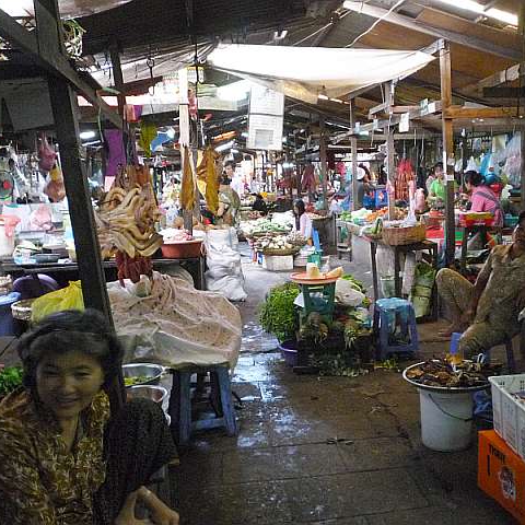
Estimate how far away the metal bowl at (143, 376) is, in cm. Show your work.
Edges: (123, 375), (164, 372)
Actual size ≈ 29.8 cm
Apparent size = √((164 − 123)² + (375 − 372)²) = 41 px
Focal length ≈ 600 px
Distance = focal length × actual size ÷ apparent size = 600 × 29.8 ÷ 41 = 436.1 cm
